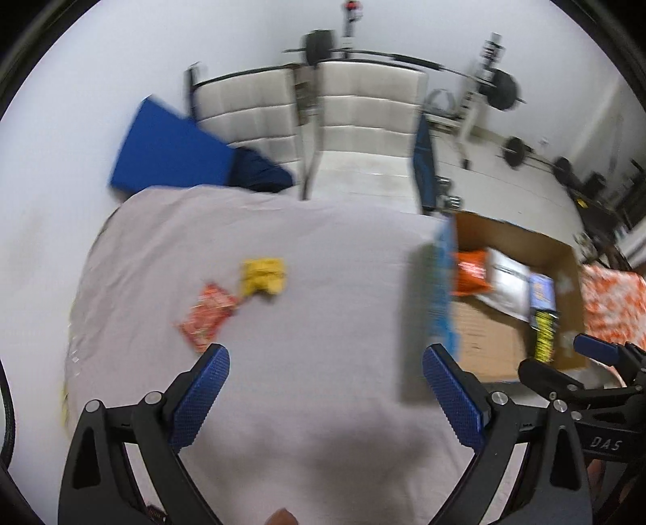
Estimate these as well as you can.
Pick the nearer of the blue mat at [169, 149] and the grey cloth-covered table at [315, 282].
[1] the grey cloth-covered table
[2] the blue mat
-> 1
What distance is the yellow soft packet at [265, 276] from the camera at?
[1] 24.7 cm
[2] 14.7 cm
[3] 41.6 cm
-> 3
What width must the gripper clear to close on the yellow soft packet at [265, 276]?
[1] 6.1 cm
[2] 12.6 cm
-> 1
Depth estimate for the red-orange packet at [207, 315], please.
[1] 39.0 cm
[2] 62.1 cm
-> 1
